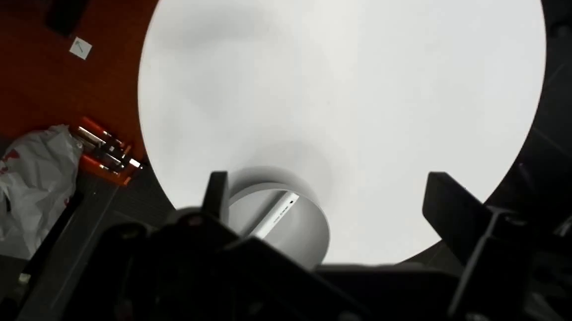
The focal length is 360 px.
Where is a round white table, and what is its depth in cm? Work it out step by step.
Position in the image: (407, 88)
Endpoints: (139, 116), (534, 116)
Apparent size = 534 - 139 = 395 px
Real size ~ 61.2 cm
Depth = focal length * real size / apparent size = 360 * 61.2 / 395 = 55.8 cm
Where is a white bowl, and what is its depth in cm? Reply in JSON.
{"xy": [309, 234], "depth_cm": 54.7}
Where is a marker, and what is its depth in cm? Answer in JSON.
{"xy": [276, 215], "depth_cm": 50.9}
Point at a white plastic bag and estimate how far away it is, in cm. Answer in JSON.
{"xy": [35, 191], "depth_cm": 98.2}
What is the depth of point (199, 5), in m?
0.452
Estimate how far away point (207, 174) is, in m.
0.529
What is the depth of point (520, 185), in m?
1.727
